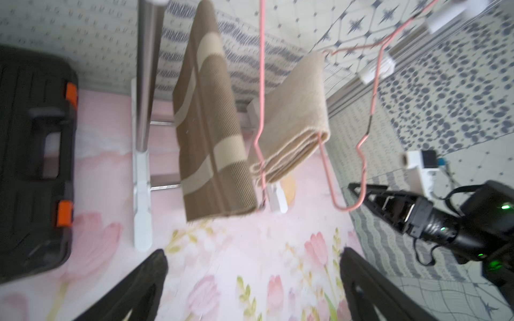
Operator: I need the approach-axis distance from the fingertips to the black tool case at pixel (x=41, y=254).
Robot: Roughly 10.6 cm ahead of the tips.
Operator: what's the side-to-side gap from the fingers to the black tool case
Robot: Roughly 30.1 cm left.
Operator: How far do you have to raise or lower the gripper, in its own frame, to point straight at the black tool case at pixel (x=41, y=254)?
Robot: Move the gripper 14.3 cm down.
